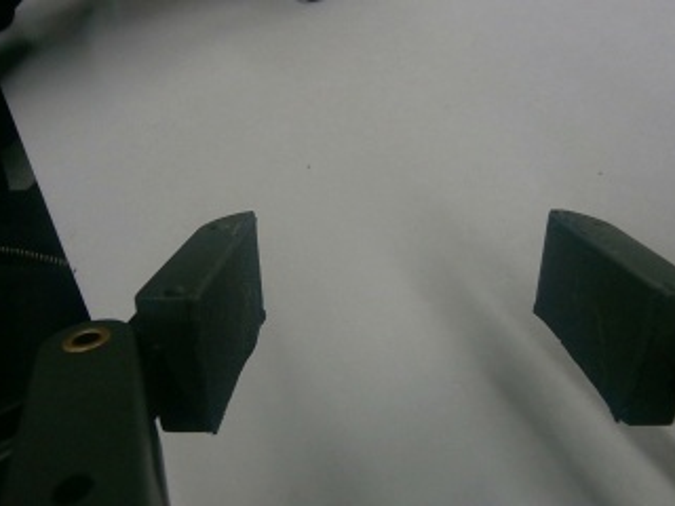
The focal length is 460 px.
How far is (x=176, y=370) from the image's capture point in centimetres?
7.4

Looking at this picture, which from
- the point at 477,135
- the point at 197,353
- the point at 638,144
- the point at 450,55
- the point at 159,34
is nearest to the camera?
the point at 197,353

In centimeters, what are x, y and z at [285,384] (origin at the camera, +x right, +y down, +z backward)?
(-1.8, 4.6, -16.1)

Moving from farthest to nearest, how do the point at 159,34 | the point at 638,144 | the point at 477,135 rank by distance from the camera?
the point at 159,34 → the point at 477,135 → the point at 638,144

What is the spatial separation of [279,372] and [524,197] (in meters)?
0.106

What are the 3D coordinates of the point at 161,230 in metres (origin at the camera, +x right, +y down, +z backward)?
(-0.078, -0.010, -0.209)

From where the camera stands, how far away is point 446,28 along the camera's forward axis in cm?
20.2

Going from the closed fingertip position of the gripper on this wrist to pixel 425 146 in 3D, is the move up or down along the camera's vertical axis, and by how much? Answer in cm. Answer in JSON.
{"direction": "up", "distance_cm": 4.9}

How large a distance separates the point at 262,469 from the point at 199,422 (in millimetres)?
86

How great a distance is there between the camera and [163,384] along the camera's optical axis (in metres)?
0.075

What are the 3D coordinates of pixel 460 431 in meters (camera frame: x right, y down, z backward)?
(0.037, 0.054, -0.136)

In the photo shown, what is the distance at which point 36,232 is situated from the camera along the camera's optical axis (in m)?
0.278

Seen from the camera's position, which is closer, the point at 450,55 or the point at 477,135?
the point at 477,135

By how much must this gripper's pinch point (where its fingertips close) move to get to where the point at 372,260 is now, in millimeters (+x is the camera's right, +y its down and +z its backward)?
(-3, -4, -57)

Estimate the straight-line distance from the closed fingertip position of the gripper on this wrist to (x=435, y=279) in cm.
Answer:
4.9

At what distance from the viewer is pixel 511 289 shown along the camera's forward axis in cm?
14.7

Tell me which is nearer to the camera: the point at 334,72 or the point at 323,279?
the point at 323,279

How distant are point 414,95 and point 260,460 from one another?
0.500 ft

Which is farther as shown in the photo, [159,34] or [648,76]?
[159,34]

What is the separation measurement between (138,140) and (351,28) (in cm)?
12.1

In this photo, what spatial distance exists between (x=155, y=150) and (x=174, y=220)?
0.151 ft

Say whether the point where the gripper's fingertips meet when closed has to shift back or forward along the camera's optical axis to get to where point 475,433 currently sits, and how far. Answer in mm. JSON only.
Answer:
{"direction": "forward", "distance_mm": 22}

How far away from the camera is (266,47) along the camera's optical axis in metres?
0.236

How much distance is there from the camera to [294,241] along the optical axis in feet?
0.601

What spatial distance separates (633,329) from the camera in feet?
0.235

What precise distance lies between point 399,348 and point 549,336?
47 mm

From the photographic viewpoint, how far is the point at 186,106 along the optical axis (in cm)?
23.8
